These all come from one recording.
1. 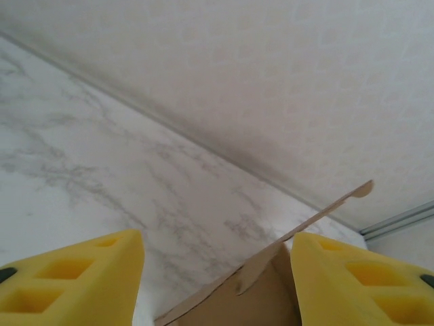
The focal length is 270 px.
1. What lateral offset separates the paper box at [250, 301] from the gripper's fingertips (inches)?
Right: 2.3 in.
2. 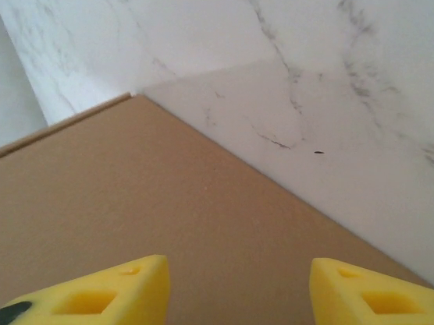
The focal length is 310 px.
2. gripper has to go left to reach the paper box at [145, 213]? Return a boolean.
True
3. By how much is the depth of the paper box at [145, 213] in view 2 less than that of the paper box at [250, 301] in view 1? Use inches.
12.7 in.
